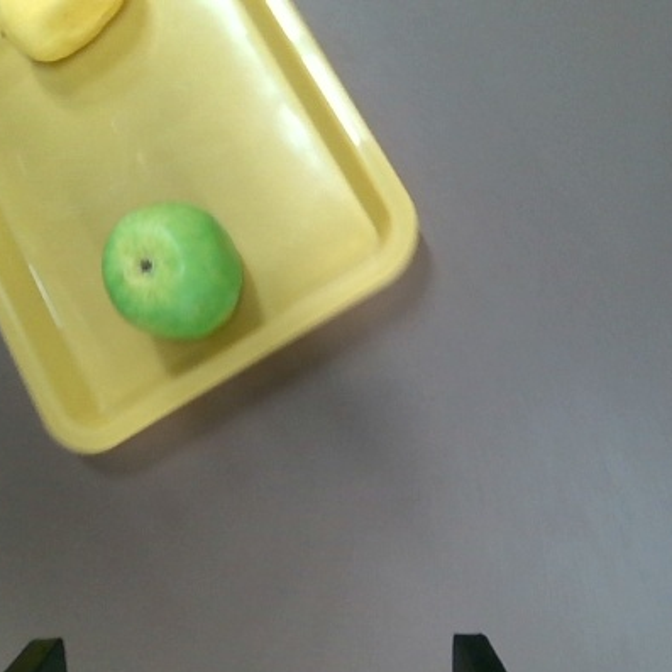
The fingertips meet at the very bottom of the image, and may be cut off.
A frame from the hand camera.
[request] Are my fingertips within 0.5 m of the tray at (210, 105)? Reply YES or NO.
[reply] YES
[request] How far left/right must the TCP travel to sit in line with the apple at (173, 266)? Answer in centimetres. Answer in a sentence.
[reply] Relative to the jaws, the side-to-side position of the apple at (173, 266) is 5.6 cm left.
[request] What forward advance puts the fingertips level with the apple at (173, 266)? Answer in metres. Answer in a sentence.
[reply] Along where the gripper points, the separation between its tips and the apple at (173, 266) is 0.198 m.
